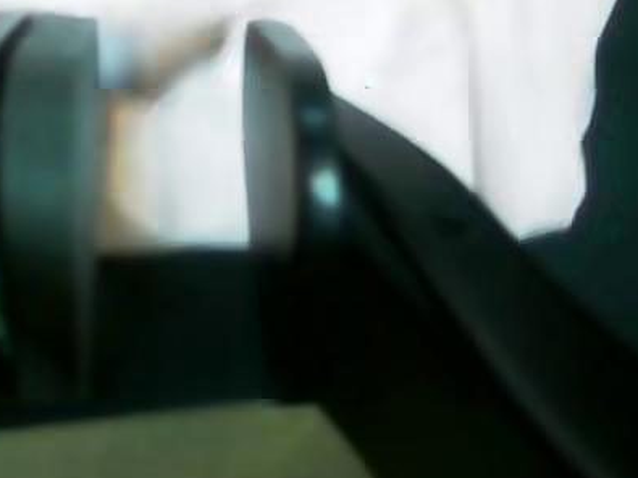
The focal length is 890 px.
> Which lies at a shorter distance from the camera: the point at column 130, row 272 or the point at column 585, row 217?
the point at column 130, row 272
> I want the one farther from the camera, the point at column 561, row 141 or the point at column 139, row 138.
the point at column 561, row 141
> From this vantage point, how far off is the point at column 197, row 459? Write numbers in words.
nineteen centimetres
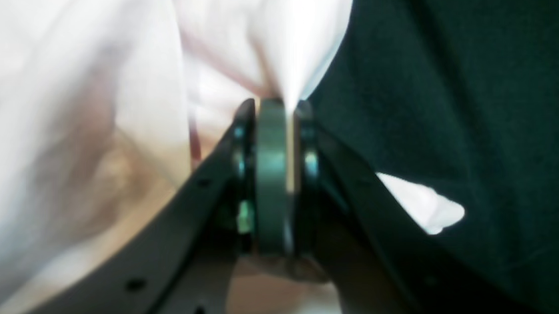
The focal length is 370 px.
> Which lies at a shorter distance from the camera: the point at column 357, row 19 or the point at column 297, row 63?
the point at column 297, row 63
> I want the one farther from the camera, the point at column 129, row 109 or the point at column 435, row 178.
the point at column 435, row 178
> From this vantage point, how far off is the point at column 542, row 244? Write numbers in words.
seventeen centimetres
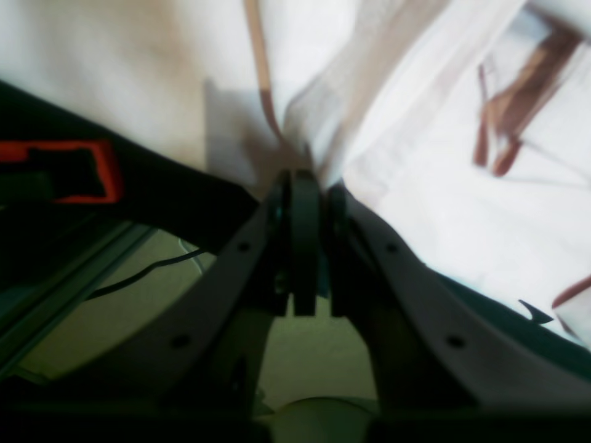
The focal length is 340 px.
> Which lies at a shorter distance from the camera: the point at column 58, row 111 or the point at column 230, row 275?
the point at column 230, row 275
> From this vantage point, how far off is the point at column 52, row 73? Write numbers in words.
thirteen centimetres
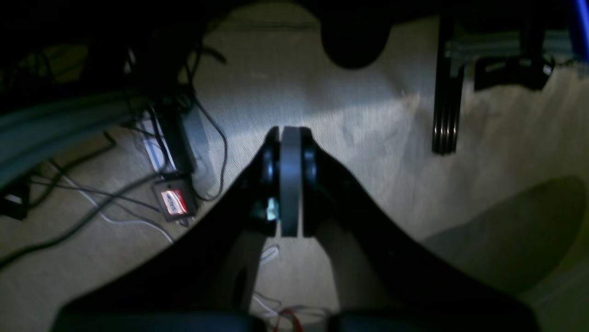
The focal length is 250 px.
> Which lies at a shorter distance from the camera: the point at column 356, row 93 or the point at column 490, row 126?
the point at column 356, row 93
> From this vantage point, how far off is the point at column 145, row 130? Write numbers in words.
sixty-six centimetres
